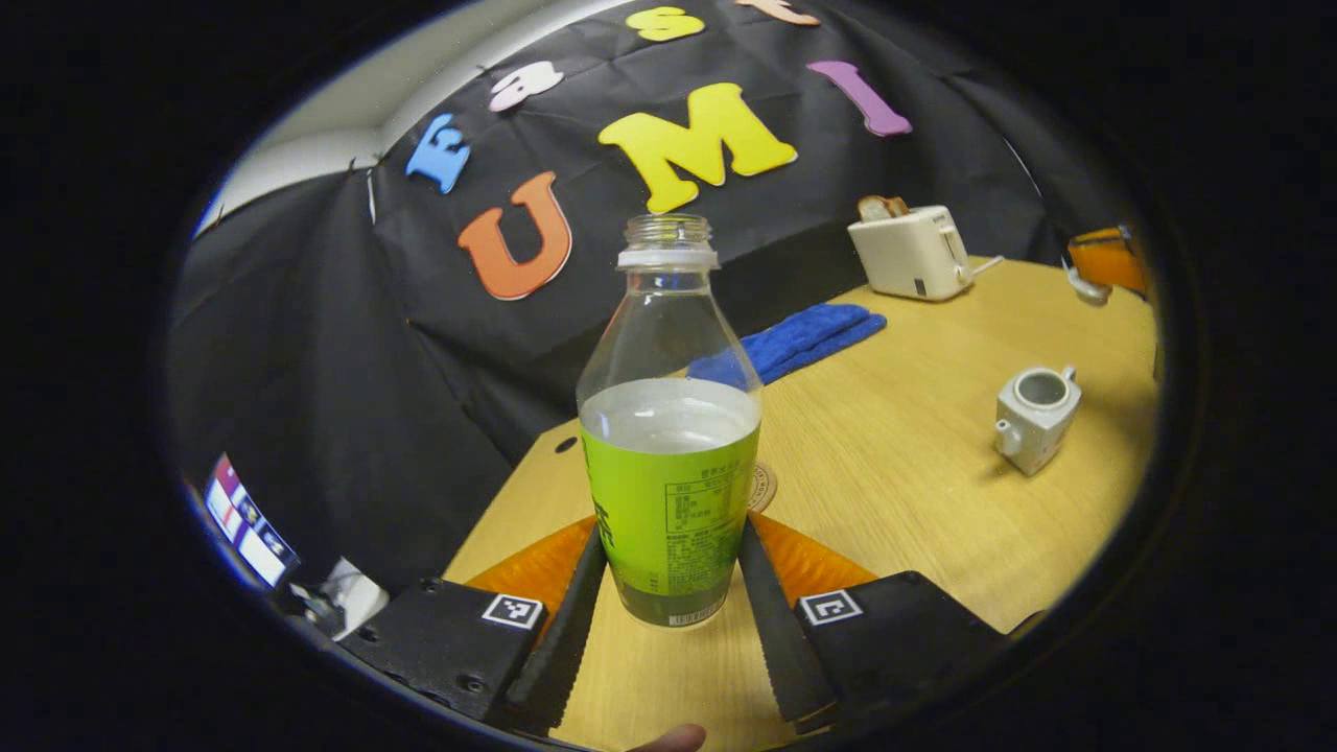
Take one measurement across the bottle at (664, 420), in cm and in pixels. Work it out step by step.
True size ≈ 5.5 cm
Opposite edges: (580, 420), (759, 420)
Size in the image = 759 − 580 = 179 px
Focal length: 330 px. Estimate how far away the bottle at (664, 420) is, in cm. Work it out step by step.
Distance from the camera = focal length × true size / size in the image = 330 × 5.5 / 179 = 10.1 cm
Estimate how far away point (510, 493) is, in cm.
51.7
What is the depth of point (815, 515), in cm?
20.6
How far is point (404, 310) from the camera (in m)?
0.68
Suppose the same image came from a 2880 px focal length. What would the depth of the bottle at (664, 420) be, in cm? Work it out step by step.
Distance from the camera = focal length × true size / size in the image = 2880 × 5.5 / 179 = 88.5 cm
